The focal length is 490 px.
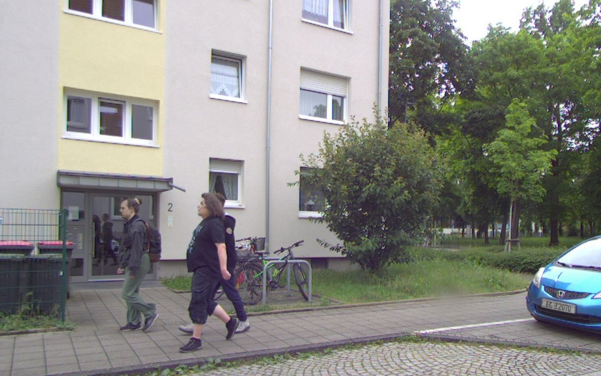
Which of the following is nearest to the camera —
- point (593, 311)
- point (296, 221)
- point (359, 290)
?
point (593, 311)

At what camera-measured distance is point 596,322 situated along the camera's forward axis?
6.53m

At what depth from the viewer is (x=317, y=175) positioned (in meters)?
11.9

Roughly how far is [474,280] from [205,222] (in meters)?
7.26

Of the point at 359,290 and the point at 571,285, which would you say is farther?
the point at 359,290

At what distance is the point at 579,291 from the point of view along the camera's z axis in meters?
6.71

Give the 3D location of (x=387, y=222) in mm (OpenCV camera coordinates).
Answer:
(2202, 842, 12041)

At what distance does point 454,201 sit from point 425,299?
126 feet

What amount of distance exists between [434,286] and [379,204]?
209 cm

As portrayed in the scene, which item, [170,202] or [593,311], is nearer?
[593,311]

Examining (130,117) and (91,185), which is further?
(130,117)

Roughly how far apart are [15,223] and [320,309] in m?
7.09

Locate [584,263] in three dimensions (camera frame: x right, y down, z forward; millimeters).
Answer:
(4442, 1122, 7311)

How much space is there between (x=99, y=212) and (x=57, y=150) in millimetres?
2289

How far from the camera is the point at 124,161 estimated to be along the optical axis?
1194cm

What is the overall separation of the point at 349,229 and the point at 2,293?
23.0 feet

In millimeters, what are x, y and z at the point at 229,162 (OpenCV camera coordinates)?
(-1922, -637, 13382)

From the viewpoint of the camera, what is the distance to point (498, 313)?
8001 mm

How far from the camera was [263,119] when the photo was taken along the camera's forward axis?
44.9 ft

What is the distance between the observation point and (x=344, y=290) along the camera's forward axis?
32.0 feet

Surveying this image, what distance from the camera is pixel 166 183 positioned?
11335 mm

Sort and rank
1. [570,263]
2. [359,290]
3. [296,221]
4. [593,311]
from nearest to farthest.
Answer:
[593,311] → [570,263] → [359,290] → [296,221]

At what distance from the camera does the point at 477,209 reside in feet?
141
